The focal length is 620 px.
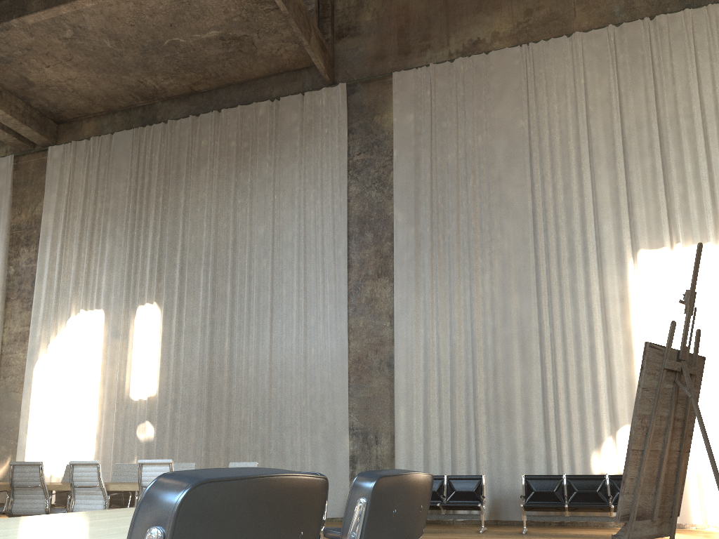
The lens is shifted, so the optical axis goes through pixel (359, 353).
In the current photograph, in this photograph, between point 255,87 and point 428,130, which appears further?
point 255,87

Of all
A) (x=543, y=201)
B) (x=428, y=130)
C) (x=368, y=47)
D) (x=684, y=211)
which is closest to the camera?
(x=684, y=211)

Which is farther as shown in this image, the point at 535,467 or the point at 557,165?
the point at 557,165

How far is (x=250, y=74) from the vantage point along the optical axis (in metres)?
13.4

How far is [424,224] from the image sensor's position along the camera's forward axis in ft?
37.6

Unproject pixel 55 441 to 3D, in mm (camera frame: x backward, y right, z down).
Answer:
(-13230, -6526, 1907)

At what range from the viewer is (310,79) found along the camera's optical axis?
13.1 meters

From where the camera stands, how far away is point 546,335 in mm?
10358

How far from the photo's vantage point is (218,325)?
41.1 feet

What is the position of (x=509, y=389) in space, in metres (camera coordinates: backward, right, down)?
(-10.43, 2.53, 0.61)

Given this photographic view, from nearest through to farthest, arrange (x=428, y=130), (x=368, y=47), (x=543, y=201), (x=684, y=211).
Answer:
1. (x=684, y=211)
2. (x=543, y=201)
3. (x=428, y=130)
4. (x=368, y=47)

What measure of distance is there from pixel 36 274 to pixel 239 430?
6.67m

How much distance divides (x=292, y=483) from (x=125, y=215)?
13996 millimetres

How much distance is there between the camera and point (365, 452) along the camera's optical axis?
11.2m

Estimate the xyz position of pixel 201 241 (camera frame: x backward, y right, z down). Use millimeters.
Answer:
(-13038, -3346, -2349)

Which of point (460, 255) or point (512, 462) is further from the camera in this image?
point (460, 255)

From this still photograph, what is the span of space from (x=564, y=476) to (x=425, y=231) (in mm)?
4999

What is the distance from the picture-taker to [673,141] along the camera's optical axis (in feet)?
33.9

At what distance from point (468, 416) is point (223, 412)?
4.80 metres

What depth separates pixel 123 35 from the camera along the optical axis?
479 inches

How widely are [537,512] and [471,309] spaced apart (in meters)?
3.60

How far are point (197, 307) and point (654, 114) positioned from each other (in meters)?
9.20

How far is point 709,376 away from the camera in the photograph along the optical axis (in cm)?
951
